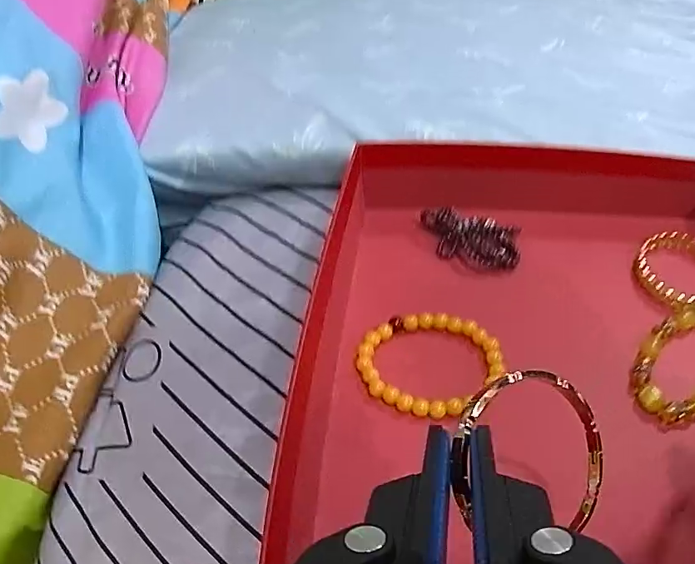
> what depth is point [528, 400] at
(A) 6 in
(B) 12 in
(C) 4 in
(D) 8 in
D
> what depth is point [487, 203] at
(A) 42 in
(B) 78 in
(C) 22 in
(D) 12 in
D
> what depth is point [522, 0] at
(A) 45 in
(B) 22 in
B
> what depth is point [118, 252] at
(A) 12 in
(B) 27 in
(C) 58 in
A
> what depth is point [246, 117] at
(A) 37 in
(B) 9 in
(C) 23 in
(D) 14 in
D
